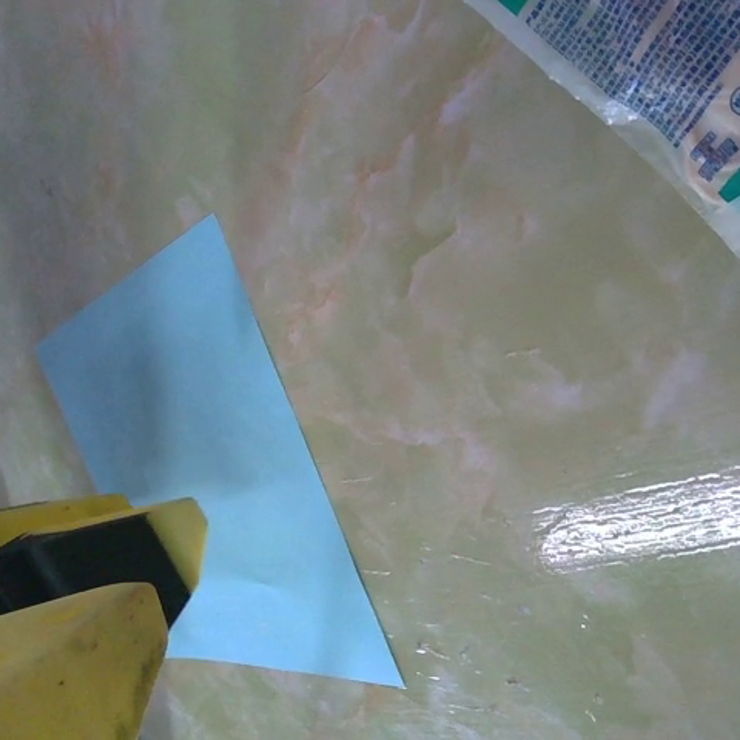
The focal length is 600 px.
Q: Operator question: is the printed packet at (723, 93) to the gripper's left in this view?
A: no
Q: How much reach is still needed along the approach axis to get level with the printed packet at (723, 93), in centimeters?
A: 5.6 centimeters
